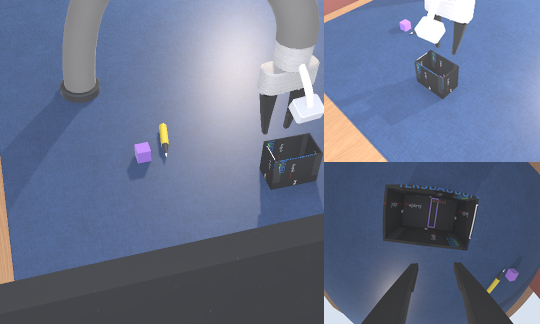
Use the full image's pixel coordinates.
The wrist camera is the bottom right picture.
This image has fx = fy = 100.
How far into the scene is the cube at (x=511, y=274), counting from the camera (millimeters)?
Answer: 196 mm.
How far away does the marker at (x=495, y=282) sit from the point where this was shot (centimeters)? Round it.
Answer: 21 cm.
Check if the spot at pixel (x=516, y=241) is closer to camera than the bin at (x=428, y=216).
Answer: Nope.
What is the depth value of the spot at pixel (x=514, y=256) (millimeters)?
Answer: 199 mm.
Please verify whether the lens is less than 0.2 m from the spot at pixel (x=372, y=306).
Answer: Nope.
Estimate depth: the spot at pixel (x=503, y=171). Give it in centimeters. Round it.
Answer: 12 cm.
